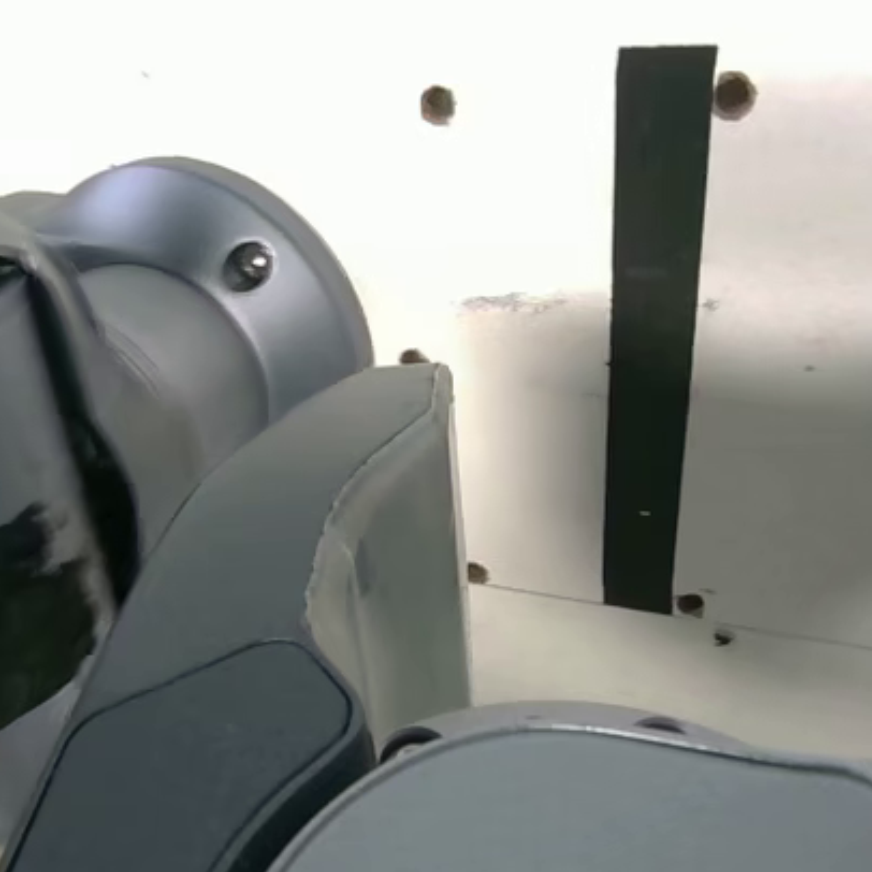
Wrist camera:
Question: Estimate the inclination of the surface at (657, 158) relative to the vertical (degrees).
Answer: 89 deg

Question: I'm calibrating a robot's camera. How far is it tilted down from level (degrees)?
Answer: 55 deg

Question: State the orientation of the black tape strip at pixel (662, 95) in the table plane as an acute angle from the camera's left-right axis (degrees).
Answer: 85 deg

